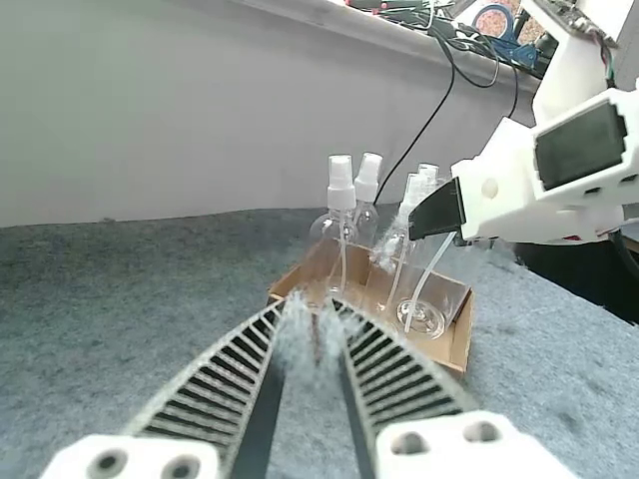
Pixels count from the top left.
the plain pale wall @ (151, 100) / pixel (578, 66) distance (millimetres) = 378
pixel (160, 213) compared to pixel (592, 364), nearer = pixel (592, 364)
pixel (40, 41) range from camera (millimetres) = 368
